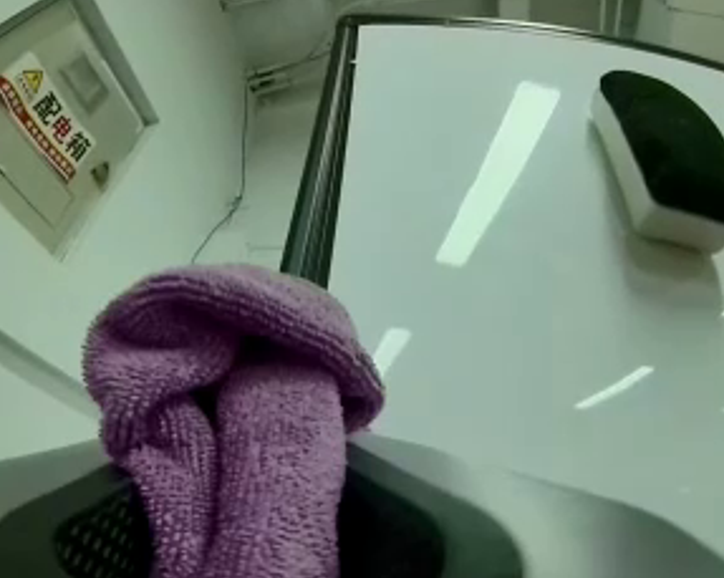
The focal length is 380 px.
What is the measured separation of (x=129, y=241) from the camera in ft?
2.833

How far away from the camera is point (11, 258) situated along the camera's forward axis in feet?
1.694

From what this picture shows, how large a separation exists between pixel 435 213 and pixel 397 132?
64mm

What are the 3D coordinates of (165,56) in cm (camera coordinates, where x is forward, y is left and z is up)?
(95.3, 59.0, 73.6)

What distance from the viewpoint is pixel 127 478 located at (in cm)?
6.0

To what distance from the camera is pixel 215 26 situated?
1251 millimetres

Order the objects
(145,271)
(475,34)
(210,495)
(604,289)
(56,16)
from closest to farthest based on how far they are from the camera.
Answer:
(210,495)
(604,289)
(475,34)
(56,16)
(145,271)

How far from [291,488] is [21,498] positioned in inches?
1.88

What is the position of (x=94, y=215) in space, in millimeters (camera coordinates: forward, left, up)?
(751, 633, 167)

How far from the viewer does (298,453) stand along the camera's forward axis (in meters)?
0.069

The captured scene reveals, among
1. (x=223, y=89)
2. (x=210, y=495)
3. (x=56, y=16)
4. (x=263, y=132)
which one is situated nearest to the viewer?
(x=210, y=495)

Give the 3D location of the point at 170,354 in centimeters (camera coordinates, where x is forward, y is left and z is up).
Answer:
(6.8, 3.6, -1.4)

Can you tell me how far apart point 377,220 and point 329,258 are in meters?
0.030

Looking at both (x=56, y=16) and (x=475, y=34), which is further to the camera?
(x=56, y=16)

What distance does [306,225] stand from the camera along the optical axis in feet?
0.538

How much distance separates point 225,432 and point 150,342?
0.024 metres

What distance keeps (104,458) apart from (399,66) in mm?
284

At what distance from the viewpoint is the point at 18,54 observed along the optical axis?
0.490 meters

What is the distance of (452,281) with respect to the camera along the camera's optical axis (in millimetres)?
152

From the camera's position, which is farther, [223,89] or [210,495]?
[223,89]

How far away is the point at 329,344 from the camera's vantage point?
81mm

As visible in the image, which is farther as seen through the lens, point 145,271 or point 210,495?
point 145,271

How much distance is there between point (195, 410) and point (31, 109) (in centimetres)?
90.7
